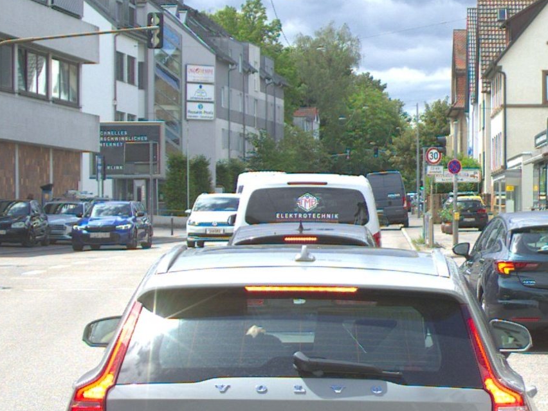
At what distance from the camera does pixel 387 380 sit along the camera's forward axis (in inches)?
351

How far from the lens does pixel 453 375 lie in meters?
7.24

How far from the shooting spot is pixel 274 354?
9.26 metres

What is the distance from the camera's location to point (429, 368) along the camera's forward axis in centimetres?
893
